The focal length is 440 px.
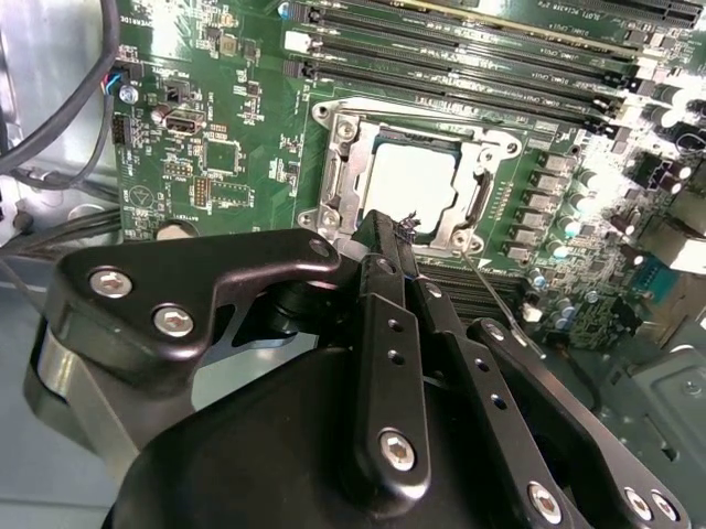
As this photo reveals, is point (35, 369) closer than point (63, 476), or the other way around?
point (35, 369)

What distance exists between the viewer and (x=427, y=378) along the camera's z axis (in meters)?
0.093

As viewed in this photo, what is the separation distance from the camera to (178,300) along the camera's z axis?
7.7cm

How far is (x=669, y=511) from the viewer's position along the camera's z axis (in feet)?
0.253

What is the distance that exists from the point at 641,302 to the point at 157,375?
0.278 metres

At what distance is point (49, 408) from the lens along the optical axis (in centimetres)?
7.8

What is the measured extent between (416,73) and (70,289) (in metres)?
0.170

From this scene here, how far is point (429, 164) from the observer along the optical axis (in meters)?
0.209

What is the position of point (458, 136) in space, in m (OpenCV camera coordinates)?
(0.051, -0.060, 0.209)

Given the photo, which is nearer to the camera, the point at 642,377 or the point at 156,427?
the point at 156,427

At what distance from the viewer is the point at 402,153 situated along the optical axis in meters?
0.206

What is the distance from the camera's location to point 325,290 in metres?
0.109

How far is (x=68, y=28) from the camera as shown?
19.5 cm

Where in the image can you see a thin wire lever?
(485,279)

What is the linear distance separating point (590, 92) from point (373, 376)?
0.622 feet

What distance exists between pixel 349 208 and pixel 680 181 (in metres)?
0.172

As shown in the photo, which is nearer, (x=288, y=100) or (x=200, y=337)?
(x=200, y=337)

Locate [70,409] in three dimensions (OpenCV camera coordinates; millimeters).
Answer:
(-49, 26, 75)

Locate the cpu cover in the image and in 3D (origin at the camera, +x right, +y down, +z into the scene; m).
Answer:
(343, 165), at (-0.004, -0.046, 0.210)
